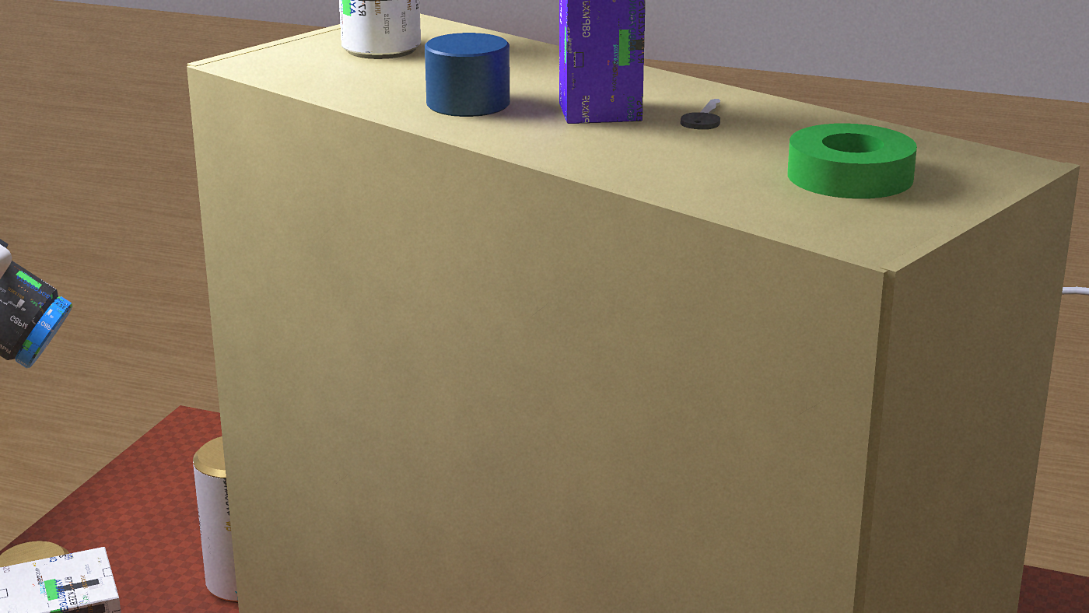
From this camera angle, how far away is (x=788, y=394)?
80.7 cm

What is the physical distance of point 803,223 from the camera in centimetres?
80.3

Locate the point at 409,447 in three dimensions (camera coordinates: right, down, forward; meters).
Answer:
(-0.085, 0.089, 1.027)

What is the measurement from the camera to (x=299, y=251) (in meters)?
1.040

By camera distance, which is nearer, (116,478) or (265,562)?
(265,562)

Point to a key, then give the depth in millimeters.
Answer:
(702,117), 947 millimeters

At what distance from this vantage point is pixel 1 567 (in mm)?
1081

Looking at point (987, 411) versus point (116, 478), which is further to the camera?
point (116, 478)

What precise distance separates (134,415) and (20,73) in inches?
106.49

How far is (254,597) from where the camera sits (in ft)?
3.975

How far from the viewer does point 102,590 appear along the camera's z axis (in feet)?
3.468

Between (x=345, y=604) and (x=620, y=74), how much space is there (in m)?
0.433

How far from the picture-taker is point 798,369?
79.8 cm

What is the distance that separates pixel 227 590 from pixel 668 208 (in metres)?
0.630

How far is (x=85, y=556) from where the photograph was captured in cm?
109.3

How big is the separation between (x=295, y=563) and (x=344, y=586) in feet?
0.173

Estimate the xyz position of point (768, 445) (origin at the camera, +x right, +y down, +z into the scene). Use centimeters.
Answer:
(11.3, 7.0, 82.7)

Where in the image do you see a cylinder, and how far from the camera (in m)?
(467, 74), 0.948 m
